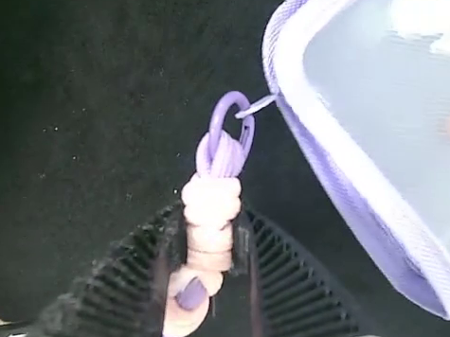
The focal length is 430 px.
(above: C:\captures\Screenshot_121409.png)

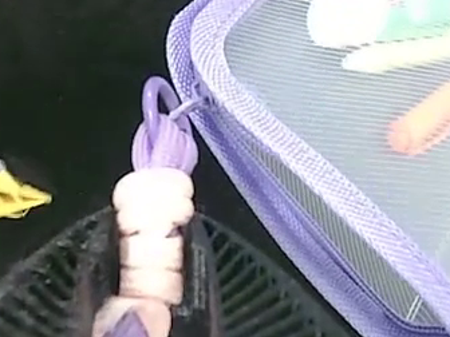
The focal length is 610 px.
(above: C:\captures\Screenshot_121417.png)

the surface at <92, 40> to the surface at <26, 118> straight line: 5 cm
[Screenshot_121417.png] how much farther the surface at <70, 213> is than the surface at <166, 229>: 14 cm
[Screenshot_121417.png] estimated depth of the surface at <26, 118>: 26 cm
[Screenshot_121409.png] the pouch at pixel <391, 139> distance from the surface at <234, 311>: 13 cm
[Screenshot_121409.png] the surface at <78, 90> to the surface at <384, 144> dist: 16 cm
